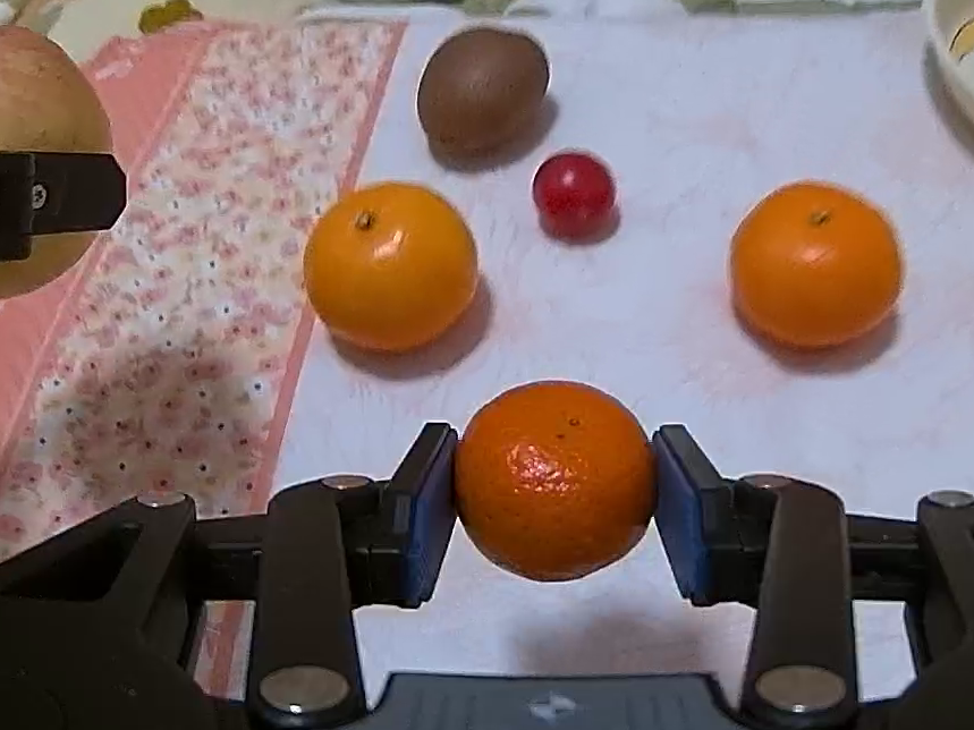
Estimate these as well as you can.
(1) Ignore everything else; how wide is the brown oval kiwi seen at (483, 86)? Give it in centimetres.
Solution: It's about 5.3 centimetres across.
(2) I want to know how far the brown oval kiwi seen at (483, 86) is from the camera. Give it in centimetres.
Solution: It's about 33.9 centimetres away.
